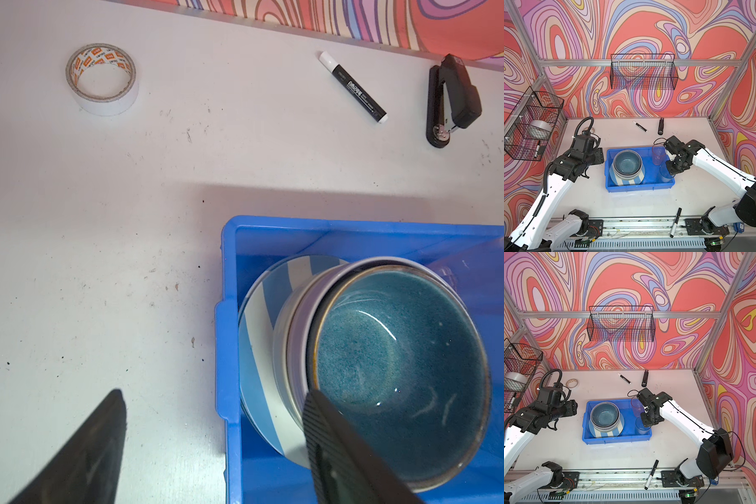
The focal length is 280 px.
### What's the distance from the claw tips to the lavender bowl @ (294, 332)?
13.4 centimetres

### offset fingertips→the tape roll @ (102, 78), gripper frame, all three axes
left by 15.6 centimetres, up by 10.7 centimetres, forward by 40.0 centimetres

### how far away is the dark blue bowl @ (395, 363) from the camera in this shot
26.0 centimetres

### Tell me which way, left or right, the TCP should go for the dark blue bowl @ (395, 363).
right

